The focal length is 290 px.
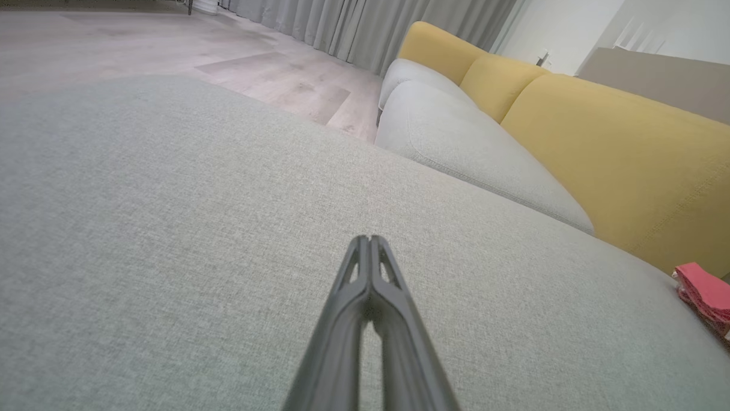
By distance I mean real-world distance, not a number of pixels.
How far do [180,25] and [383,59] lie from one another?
6.939 feet

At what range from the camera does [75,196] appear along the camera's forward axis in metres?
0.182

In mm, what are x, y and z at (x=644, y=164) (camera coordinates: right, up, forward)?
(709, 105, 716)

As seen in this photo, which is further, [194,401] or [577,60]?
[577,60]

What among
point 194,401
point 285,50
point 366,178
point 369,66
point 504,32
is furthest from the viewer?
point 369,66

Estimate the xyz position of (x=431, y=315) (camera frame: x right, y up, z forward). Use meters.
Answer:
(0.047, -0.079, 0.206)

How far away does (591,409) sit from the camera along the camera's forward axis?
19.2 centimetres

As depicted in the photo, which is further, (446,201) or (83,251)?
(446,201)

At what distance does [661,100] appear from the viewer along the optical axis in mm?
1081

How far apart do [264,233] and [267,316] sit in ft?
0.212

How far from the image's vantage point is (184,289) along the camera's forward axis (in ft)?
0.526

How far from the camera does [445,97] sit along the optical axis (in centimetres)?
126.1

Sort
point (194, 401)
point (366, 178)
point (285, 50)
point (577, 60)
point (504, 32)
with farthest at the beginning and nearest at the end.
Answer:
point (504, 32) > point (285, 50) > point (577, 60) > point (366, 178) > point (194, 401)

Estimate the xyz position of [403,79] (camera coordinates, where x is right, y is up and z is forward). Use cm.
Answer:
(21.2, 69.3, 164.8)

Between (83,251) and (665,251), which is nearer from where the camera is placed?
(83,251)

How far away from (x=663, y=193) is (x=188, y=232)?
3.048 feet

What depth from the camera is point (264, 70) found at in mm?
1932

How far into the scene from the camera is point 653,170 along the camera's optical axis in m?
0.688

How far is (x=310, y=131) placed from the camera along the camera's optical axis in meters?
0.400

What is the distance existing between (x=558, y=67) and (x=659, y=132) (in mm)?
1402

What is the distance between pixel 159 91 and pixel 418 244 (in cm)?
35.1

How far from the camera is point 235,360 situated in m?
0.144

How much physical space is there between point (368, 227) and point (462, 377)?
132 mm
